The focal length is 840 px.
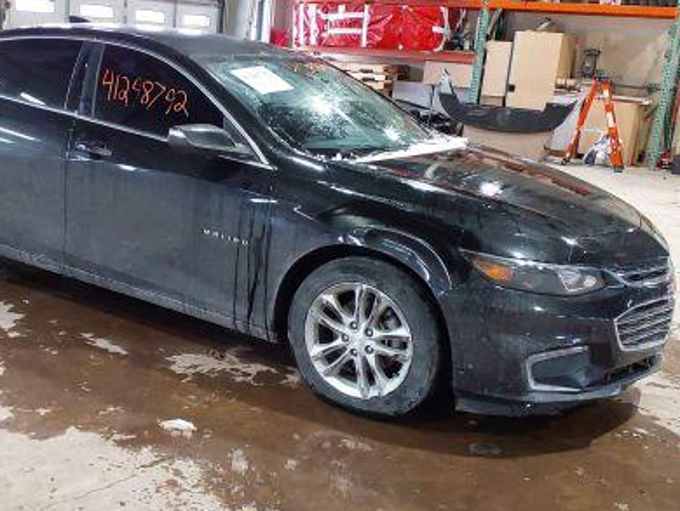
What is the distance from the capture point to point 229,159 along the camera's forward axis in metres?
3.31

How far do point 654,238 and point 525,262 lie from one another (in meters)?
0.78

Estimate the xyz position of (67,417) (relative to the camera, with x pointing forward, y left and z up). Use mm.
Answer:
(2940, 980, -584)

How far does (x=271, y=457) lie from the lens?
2.83 meters

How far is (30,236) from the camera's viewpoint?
3898 mm

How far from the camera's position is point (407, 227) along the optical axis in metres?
3.01

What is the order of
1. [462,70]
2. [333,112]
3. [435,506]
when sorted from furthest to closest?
[462,70] → [333,112] → [435,506]

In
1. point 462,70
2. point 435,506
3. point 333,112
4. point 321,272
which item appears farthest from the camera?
point 462,70

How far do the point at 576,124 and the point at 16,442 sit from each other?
1116 cm

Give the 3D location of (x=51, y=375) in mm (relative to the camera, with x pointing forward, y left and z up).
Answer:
(3278, 1159, -485)

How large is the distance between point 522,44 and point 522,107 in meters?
0.94

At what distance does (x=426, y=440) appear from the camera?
308 cm

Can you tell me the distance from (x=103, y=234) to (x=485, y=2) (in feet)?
34.4

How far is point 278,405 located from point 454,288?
2.78ft

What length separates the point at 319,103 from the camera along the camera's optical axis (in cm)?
376

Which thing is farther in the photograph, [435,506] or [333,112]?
[333,112]

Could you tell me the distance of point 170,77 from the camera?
3551 millimetres

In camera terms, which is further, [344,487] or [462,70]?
[462,70]

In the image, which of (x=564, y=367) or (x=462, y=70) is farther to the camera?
(x=462, y=70)

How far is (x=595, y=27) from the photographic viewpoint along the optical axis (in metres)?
13.2

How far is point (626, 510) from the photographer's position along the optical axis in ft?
9.15

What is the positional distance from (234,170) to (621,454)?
179 cm

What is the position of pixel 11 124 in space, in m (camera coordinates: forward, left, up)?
(3.89, 1.58, 0.63)
